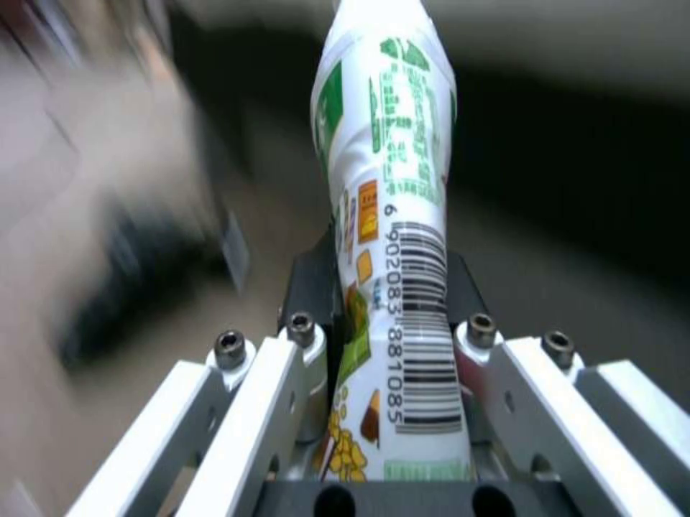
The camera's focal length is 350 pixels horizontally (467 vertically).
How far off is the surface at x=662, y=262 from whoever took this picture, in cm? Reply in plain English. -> That's 27.3 cm.
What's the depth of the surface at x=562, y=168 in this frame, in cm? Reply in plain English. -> Roughly 29.7 cm.
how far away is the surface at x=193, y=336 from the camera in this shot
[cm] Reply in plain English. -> The camera is 41.3 cm from the surface at x=193, y=336.
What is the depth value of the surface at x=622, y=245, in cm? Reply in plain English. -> Estimated at 28.8 cm.
